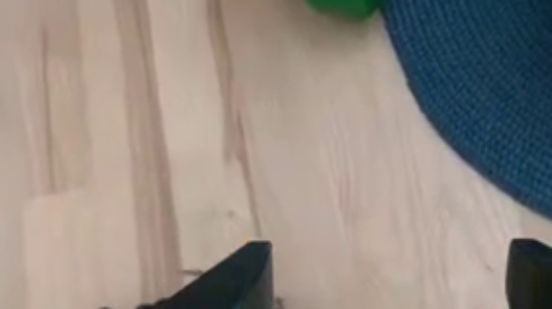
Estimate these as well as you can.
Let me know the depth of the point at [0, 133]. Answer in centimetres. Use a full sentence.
The photo places the point at [0, 133] at a depth of 40.8 cm.
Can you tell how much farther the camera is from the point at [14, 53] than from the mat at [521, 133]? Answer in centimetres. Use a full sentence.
The depth offset of the point at [14, 53] relative to the mat at [521, 133] is 8.0 cm.
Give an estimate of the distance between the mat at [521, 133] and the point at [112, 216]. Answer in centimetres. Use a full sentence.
distance from the mat at [521, 133] to the point at [112, 216] is roughly 23.9 cm
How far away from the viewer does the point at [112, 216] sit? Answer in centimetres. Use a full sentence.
In this image, the depth of the point at [112, 216] is roughly 37.8 cm.
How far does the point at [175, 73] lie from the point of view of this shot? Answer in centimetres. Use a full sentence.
The distance from the camera to the point at [175, 73] is 39.7 cm.
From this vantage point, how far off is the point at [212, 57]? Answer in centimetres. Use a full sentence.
Relative to the camera, the point at [212, 57] sits at a depth of 39.5 cm.
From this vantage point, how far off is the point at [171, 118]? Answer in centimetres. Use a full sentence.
Measured from the camera, the point at [171, 118] is 38.8 cm away.
